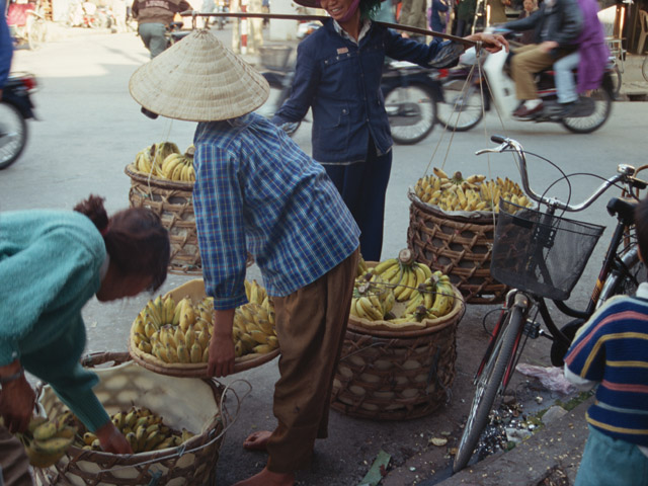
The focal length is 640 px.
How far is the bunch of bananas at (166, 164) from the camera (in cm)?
416.4
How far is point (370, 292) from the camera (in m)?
3.127
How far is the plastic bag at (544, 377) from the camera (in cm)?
353.7
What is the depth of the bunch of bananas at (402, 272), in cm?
335.7
